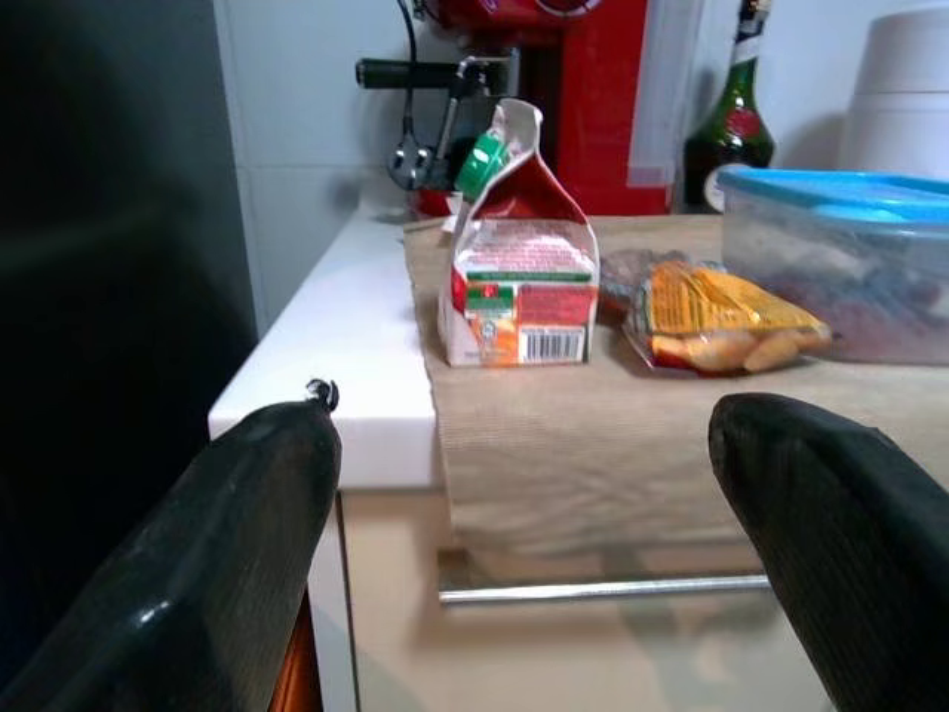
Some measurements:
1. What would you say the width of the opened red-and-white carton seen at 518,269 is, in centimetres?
about 6.2 cm
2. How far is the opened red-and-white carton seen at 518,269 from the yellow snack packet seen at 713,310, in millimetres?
about 94 mm
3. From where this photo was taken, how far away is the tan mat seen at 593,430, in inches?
about 9.8 in
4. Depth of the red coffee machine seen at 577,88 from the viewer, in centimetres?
about 52.8 cm
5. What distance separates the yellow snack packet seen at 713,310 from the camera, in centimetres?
about 27.8 cm
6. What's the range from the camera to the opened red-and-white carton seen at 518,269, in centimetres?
about 26.6 cm
